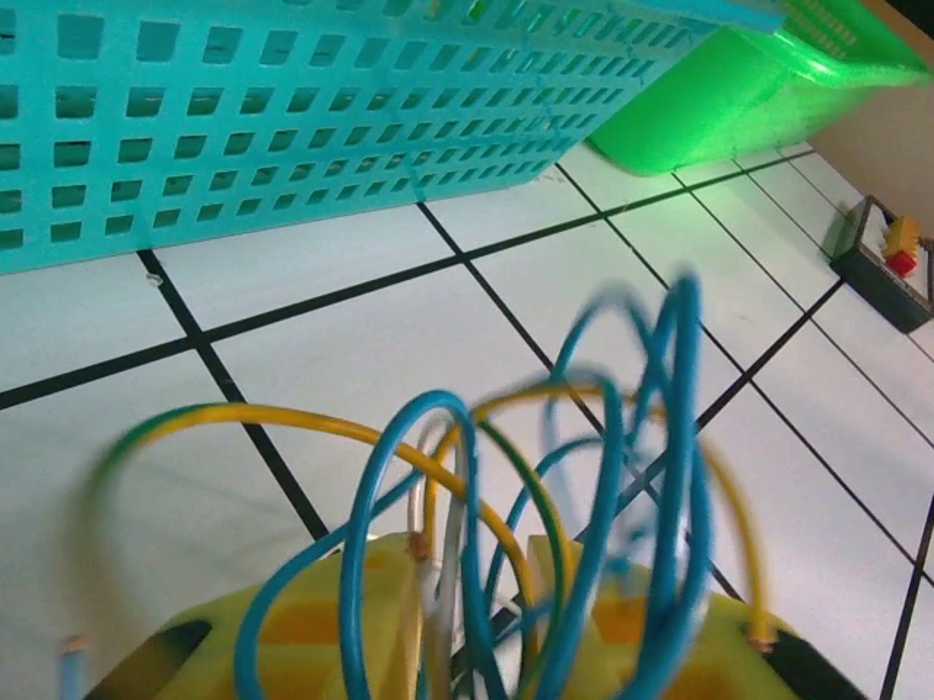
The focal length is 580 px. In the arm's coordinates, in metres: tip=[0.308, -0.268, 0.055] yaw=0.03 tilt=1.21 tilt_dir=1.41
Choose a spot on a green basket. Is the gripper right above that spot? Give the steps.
Green basket: at (750, 94)
Going straight down, the gripper lands at: (374, 633)
Gap right in the image ≈ 0.126 m
Gap up in the image ≈ 0.222 m
Image right, in the arm's axes = (cos(yaw), sin(yaw)) = (cos(0.03), sin(0.03)) = (1.000, 0.030)
Image up, in the arm's axes = (-sin(yaw), cos(yaw)) = (-0.030, 1.000)
Move = gap right × image right + gap up × image up = 0.126 × (1.000, 0.030) + 0.222 × (-0.030, 1.000) = (0.119, 0.226) m
New position = tip + move = (0.308, -0.268) + (0.119, 0.226) = (0.427, -0.042) m
Distance to move = √(0.119² + 0.226²) = 0.255 m
Lined up (within 0.02 m)? 0.255 ≥ 0.02, so no
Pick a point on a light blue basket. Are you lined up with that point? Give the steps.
Light blue basket: at (164, 123)
Going straight down, the gripper lands at: (374, 633)
Gap right in the image ≈ -0.069 m
Gap up in the image ≈ 0.067 m
Image right, in the arm's axes = (cos(yaw), sin(yaw)) = (cos(0.03), sin(0.03)) = (1.000, 0.030)
Image up, in the arm's axes = (-sin(yaw), cos(yaw)) = (-0.030, 1.000)
Move = gap right × image right + gap up × image up = -0.069 × (1.000, 0.030) + 0.067 × (-0.030, 1.000) = (-0.071, 0.065) m
New position = tip + move = (0.308, -0.268) + (-0.071, 0.065) = (0.237, -0.203) m
Distance to move = √((-0.071)² + 0.065²) = 0.096 m
Lined up (within 0.02 m)? 0.096 ≥ 0.02, so no
